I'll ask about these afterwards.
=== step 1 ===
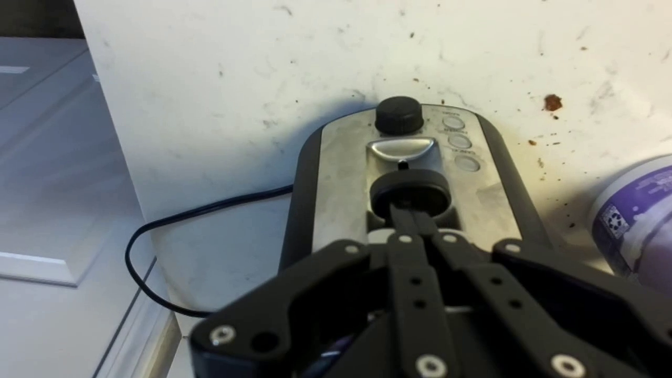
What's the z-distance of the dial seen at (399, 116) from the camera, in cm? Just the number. 21.4
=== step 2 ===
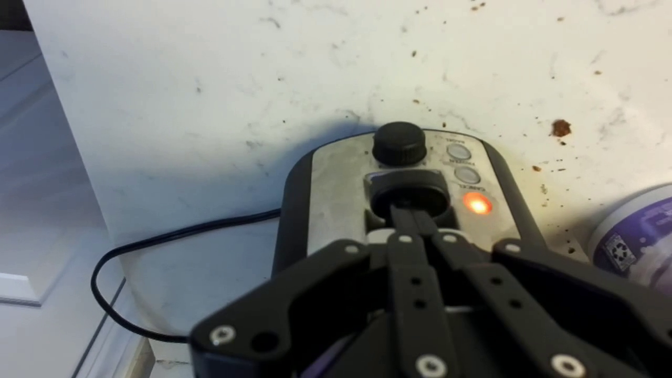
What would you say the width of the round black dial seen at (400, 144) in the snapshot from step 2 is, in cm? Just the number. 2.6
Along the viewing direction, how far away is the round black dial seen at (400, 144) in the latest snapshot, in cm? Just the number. 19.2
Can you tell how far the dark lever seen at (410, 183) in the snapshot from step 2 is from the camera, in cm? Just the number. 18.5
